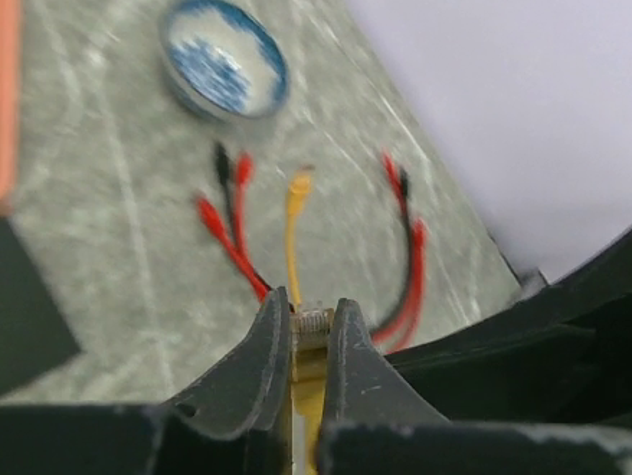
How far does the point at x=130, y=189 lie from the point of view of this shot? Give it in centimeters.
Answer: 44.6 cm.
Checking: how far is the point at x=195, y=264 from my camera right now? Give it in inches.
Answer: 17.9 in.
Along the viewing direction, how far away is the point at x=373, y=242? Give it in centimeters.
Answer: 59.1 cm.
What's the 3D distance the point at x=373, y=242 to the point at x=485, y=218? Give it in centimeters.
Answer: 24.7 cm.
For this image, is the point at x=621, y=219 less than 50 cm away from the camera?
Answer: No.
